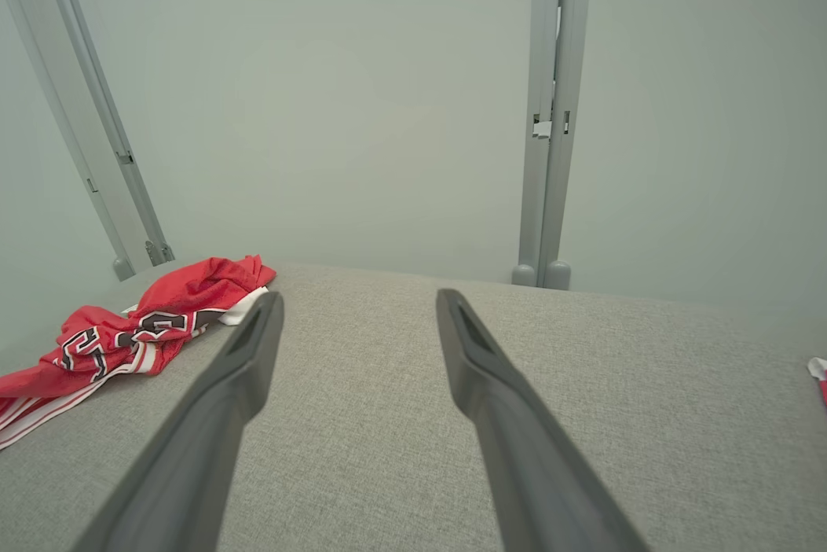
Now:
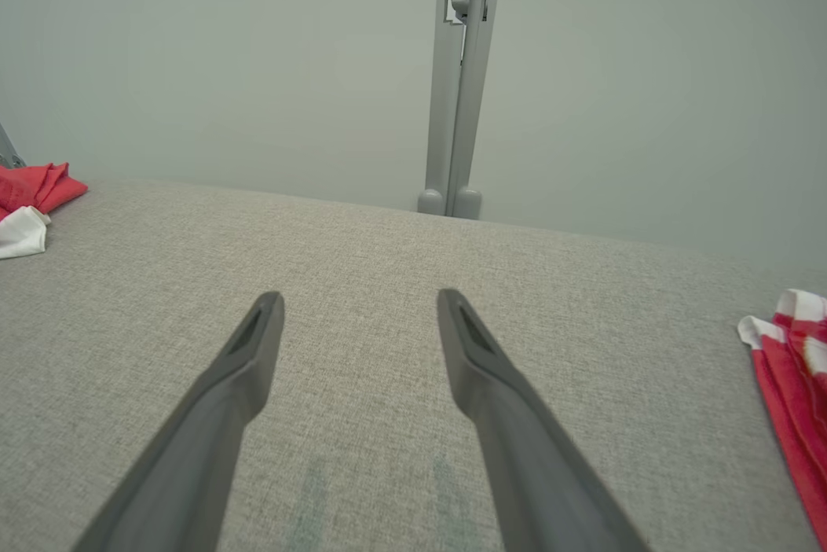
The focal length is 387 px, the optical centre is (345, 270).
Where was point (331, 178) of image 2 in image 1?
[433, 257]
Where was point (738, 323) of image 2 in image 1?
[808, 363]
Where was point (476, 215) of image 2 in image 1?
[565, 285]
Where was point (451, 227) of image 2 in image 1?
[567, 298]
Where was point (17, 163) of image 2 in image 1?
[165, 248]
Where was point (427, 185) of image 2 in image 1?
[520, 260]
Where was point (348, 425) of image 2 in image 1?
hidden
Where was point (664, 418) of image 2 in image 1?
[755, 424]
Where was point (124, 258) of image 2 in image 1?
[332, 322]
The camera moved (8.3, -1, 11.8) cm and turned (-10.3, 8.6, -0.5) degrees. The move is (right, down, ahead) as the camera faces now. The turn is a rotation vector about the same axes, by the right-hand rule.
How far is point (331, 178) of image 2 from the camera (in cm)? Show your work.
In image 1: (433, 257)
Lens distortion: small
With the camera's turn undone = (433, 257) rotated by (10.3, -8.6, 0.5) degrees = (375, 188)
Parallax in x = 375 - 331 = 44 px
Pixels from centre = 375 - 345 = 30 px
Depth = (focal length * move right - pixels from centre * move ahead) / parallax = (387 * 8.3 - 30 * 11.8) / 44 = (3212.1 - 354) / 44 = 2858.1 / 44 = 65.0 cm
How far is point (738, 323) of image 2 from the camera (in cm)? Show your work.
In image 1: (808, 363)
Lens distortion: too large to triangulate
Depth ≈ 20.0 cm
